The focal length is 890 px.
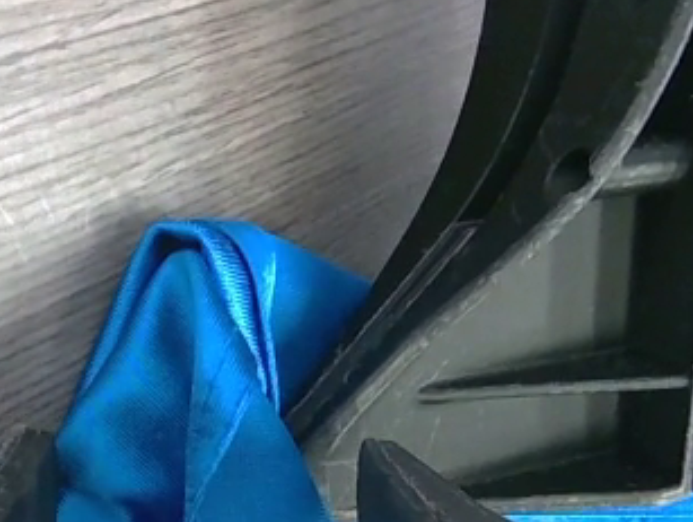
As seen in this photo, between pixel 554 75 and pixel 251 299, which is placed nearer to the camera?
pixel 251 299

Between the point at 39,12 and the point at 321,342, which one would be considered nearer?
the point at 39,12

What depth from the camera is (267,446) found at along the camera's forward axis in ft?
0.485

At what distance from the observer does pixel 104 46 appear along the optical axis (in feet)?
0.502

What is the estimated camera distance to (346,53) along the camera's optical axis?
0.205 metres

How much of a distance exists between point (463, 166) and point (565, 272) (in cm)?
3.0

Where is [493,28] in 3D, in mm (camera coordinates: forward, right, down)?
(188, 29, -46)

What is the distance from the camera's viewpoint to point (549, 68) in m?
0.175

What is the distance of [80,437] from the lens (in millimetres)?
147

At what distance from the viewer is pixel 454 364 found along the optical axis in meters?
0.161

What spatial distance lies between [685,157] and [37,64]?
109 millimetres

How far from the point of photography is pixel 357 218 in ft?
0.697

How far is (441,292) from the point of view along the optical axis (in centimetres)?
16.1

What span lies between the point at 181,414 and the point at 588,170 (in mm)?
79

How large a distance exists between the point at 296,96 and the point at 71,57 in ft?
0.188

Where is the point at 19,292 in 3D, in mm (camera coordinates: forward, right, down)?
(142, -54, 5)

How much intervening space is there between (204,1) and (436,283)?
0.069m

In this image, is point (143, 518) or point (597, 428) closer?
point (143, 518)

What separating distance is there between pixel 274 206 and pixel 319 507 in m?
0.067

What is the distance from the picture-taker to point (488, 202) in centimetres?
17.5

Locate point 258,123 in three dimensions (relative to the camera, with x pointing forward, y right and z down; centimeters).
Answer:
(18.4, -1.8, -2.8)
